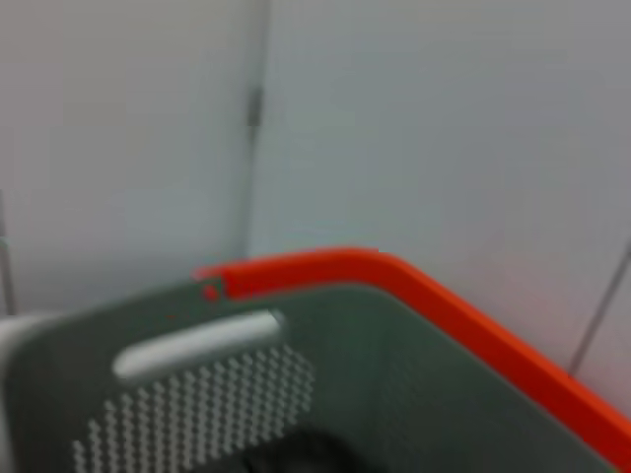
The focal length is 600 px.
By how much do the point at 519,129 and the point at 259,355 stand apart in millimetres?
240

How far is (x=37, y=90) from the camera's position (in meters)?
0.539

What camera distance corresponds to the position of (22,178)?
0.568m

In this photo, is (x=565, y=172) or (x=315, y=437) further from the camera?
(x=315, y=437)

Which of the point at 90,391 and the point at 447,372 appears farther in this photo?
the point at 447,372

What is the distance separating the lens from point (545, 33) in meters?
0.396

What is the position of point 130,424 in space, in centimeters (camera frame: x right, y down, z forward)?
(-11.8, 11.4, 37.1)

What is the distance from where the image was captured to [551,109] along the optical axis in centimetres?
40.0

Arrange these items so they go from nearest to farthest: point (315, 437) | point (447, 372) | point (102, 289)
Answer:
point (447, 372) → point (315, 437) → point (102, 289)

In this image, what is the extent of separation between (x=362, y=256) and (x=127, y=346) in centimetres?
16.5

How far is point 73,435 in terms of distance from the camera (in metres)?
0.345

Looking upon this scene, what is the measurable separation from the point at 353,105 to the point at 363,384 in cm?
26.6

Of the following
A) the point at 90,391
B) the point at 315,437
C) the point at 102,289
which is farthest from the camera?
the point at 102,289

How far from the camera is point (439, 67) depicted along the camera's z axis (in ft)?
1.561

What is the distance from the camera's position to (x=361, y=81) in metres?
0.558

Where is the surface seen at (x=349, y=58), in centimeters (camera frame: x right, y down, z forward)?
(2.6, -17.1, 56.6)

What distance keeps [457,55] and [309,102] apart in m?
0.201

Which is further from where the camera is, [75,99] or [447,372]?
[75,99]

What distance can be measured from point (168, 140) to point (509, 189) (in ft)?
1.142

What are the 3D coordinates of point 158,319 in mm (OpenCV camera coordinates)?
(-93, 45, 340)

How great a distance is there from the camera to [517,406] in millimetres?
351

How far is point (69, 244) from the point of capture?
0.619 m

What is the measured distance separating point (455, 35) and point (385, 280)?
0.196 metres
